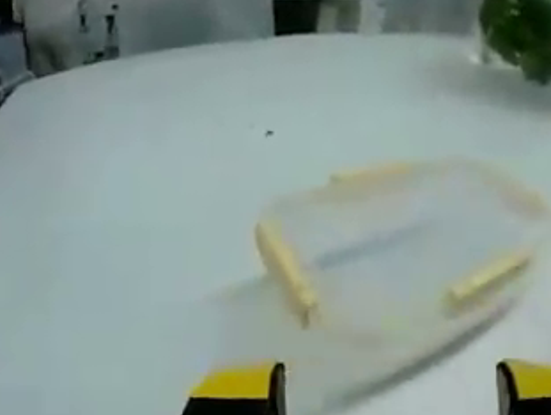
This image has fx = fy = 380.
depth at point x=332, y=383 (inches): 7.8
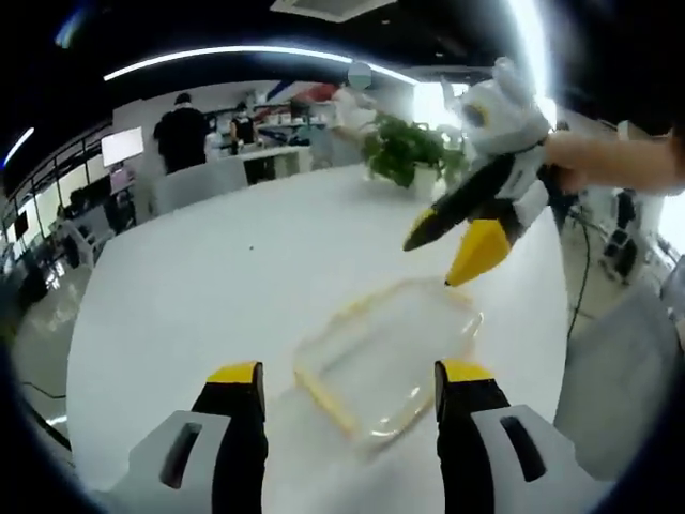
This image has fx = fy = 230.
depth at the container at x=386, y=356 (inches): 9.5
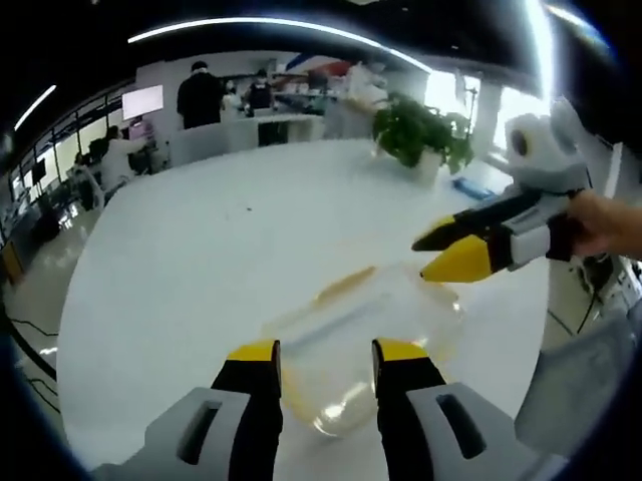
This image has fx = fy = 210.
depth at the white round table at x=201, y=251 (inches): 12.7
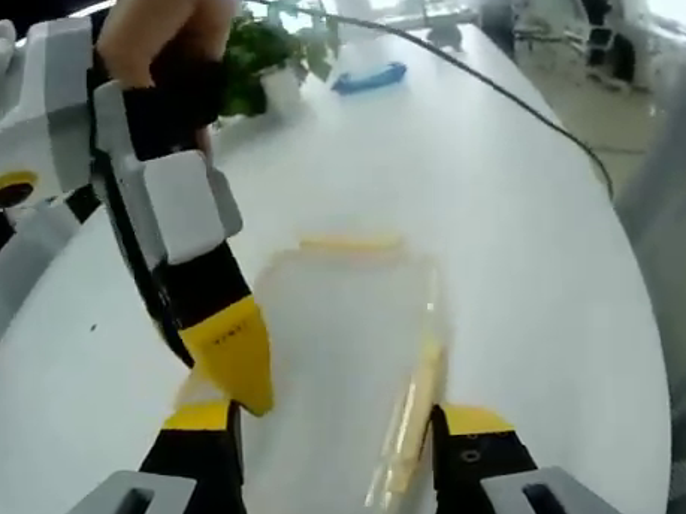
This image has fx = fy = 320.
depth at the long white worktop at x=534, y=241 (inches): 8.6
